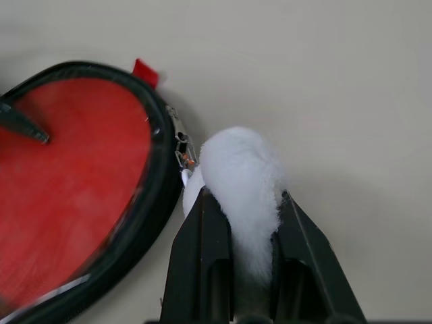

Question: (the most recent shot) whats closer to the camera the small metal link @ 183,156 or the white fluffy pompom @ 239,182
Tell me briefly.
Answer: The white fluffy pompom, it seems.

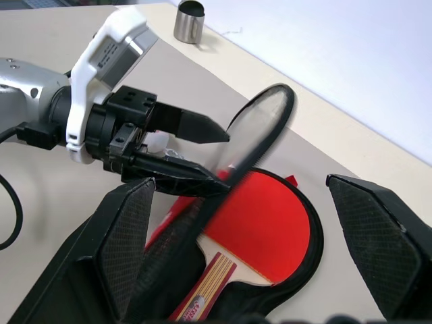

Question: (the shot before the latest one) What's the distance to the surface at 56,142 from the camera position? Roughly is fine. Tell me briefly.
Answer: Somewhere near 19 centimeters.

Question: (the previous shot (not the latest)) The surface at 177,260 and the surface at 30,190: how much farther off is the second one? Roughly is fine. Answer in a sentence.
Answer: That's about 11 centimeters.

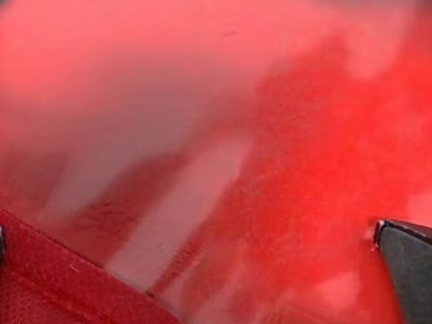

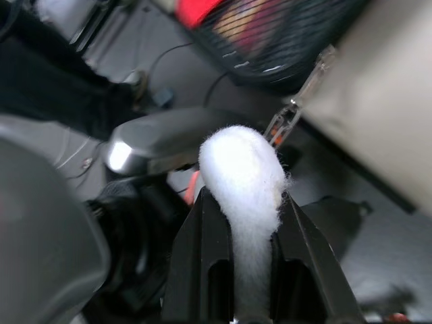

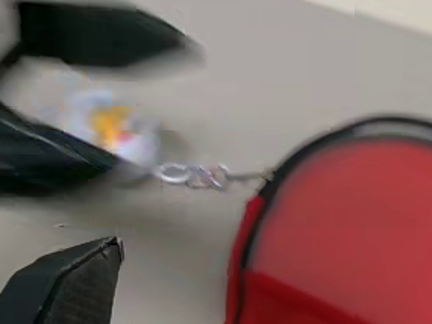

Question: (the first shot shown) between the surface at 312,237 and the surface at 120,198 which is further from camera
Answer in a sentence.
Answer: The more distant is the surface at 120,198.

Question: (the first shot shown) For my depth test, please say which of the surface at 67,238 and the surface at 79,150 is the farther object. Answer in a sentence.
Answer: The surface at 79,150, it's more distant.

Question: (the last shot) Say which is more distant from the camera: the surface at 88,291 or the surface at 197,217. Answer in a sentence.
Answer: The surface at 197,217 lies farther out.

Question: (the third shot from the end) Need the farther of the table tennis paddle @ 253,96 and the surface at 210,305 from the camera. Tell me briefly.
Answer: the table tennis paddle @ 253,96

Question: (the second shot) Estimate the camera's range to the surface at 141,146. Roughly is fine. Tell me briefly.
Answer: About 20 centimeters.

